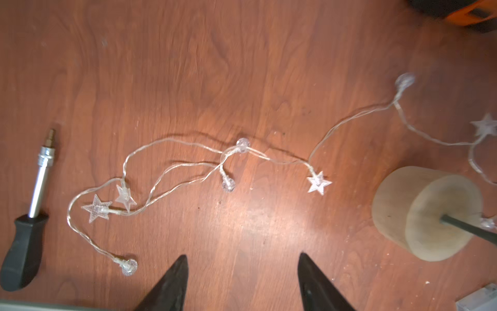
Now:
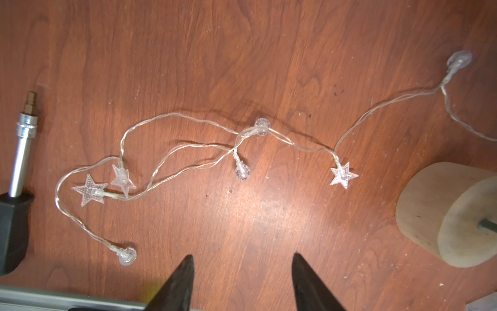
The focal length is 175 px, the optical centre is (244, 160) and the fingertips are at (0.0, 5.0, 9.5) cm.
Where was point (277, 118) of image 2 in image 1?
[256, 137]
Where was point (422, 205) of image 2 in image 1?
[390, 206]
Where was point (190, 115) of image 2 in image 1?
[181, 139]
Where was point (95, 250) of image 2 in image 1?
[100, 263]
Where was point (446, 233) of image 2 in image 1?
[412, 230]
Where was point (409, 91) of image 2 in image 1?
[367, 108]
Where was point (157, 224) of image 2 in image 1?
[156, 236]
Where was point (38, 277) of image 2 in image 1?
[48, 291]
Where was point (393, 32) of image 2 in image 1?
[346, 62]
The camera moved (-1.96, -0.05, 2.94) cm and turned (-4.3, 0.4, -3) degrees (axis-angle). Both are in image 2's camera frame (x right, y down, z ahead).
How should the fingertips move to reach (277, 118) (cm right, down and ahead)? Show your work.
Match in image 1: (256, 137)
Lens distortion: small
Without the rotation = (256, 137) rotated by (4.3, -0.4, 3) degrees = (256, 124)
Disparity in x = 256 − 277 = -21 px
Pixels from centre = 256 − 244 = 12 px
Depth = (focal length × move right − pixels from centre × move ahead) ÷ disparity = (175 × (-1.96) − 12 × 2.94) ÷ (-21) = (-343 − 35.28) ÷ (-21) = -378.28 ÷ (-21) = 18.0 cm
Right of the camera ≈ 3.4 cm
Down from the camera ≈ -4.0 cm
Offset = (right, down, depth) − fingertips = (3.4, -4.0, 18.0) − (0.0, 5.0, 9.5) = (3.4, -9.0, 8.5) cm
Between the fingers? no
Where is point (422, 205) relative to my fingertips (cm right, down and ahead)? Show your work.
Match in image 1: (390, 206)
Lens distortion: small
Without the rotation = (390, 206) rotated by (4.3, -0.4, 3) degrees = (383, 199)
Disparity in x = 383 − 422 = -39 px
Pixels from centre = 383 − 244 = 139 px
Depth = (focal length × move right − pixels from centre × move ahead) ÷ disparity = (175 × (-1.96) − 139 × 2.94) ÷ (-39) = (-343 − 408.66) ÷ (-39) = -751.66 ÷ (-39) = 19.3 cm
Right of the camera ≈ 19.7 cm
Down from the camera ≈ 4.7 cm
Offset = (right, down, depth) − fingertips = (19.7, 4.7, 19.3) − (0.0, 5.0, 9.5) = (19.7, -0.3, 9.8) cm
Between the fingers? no
